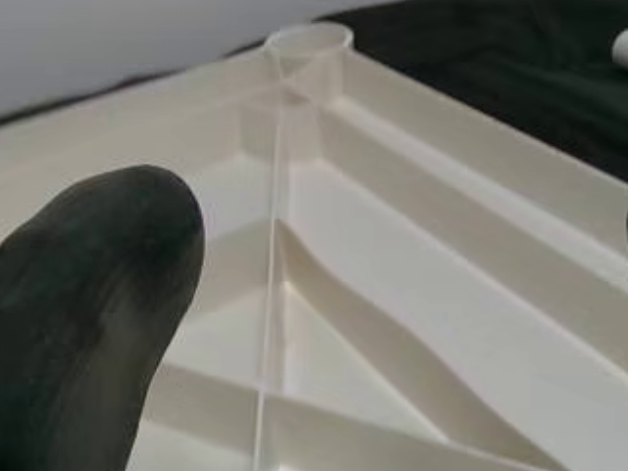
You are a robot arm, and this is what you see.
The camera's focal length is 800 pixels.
Range to the surface at x=310, y=458?
a) 41.6 cm
b) 13.3 cm
c) 23.5 cm
c
the depth at the surface at x=458, y=184?
a) 33.8 cm
b) 16.6 cm
a
Find the distance between the surface at x=16, y=276 and the surface at x=40, y=303. Answer in cm.
0.4 cm.
Report the depth value at the surface at x=16, y=276.
a) 1.9 cm
b) 7.0 cm
c) 3.7 cm
b
Say the depth of the surface at x=40, y=303.
a) 3.3 cm
b) 6.8 cm
b
